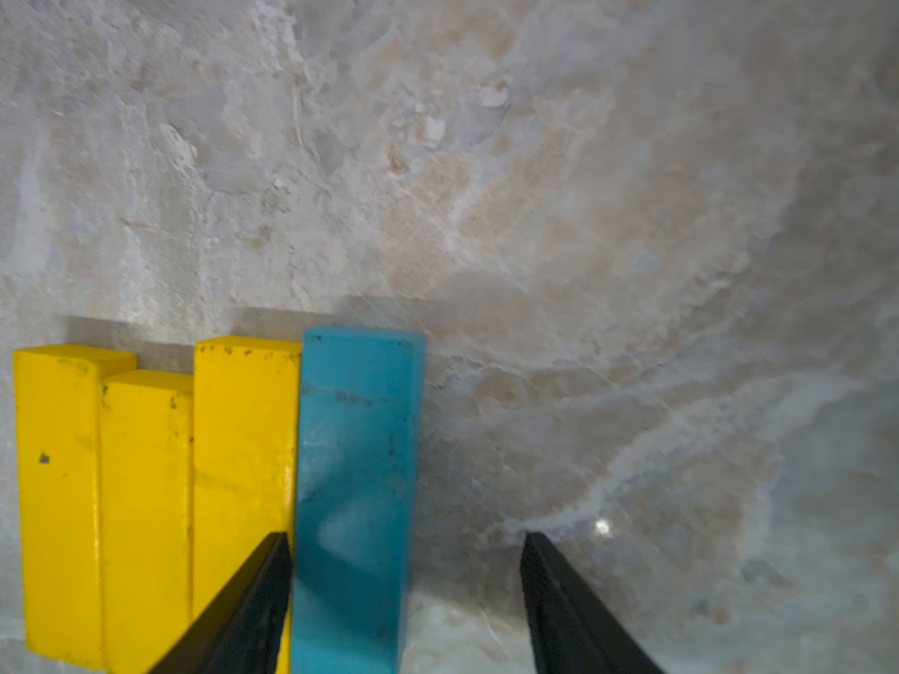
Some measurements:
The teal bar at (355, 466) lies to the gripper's left.
